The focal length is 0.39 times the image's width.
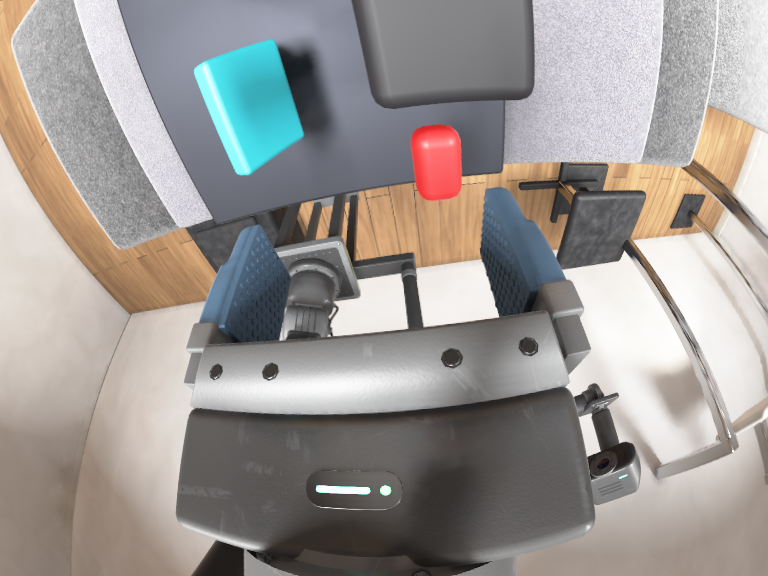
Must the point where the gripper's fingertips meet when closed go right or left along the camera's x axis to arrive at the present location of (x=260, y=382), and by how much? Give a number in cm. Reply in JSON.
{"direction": "left", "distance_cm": 2.6}

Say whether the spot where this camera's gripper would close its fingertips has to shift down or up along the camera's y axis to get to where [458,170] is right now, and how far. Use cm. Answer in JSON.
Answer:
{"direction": "up", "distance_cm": 12.0}

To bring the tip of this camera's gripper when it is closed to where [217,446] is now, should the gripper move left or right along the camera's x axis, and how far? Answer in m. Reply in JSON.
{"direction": "left", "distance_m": 0.035}

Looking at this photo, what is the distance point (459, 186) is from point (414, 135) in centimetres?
8.6

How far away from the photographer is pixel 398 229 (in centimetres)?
171.2

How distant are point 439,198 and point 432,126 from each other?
0.09 meters

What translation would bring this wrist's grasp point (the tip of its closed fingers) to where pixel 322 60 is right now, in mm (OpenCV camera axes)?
(-96, -345, 247)

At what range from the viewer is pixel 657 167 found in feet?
4.23

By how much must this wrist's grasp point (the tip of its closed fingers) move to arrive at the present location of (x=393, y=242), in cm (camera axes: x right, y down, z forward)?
(6.1, -25.2, 165.5)

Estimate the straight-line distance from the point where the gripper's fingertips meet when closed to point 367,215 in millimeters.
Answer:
1551

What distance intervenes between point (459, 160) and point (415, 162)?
5.3 centimetres

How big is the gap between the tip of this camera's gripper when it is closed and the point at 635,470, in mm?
415

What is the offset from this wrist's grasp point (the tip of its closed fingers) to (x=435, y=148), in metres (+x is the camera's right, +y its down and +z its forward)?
(0.062, -0.135, 0.178)

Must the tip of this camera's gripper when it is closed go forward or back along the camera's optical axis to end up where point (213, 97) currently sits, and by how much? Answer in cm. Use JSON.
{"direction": "forward", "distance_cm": 11.9}

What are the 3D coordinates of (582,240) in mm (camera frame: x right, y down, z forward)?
(893, -214, 1123)

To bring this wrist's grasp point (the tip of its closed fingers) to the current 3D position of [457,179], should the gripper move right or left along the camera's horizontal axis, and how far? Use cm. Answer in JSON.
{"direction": "right", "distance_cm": 9.4}

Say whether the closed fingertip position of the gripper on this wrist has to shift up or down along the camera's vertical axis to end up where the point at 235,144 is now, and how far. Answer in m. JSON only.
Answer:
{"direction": "up", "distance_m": 0.149}

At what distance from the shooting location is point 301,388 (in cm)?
6.4

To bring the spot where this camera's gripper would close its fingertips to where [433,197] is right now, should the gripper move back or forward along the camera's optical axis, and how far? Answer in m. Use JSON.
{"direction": "forward", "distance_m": 0.230}

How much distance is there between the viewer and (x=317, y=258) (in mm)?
638
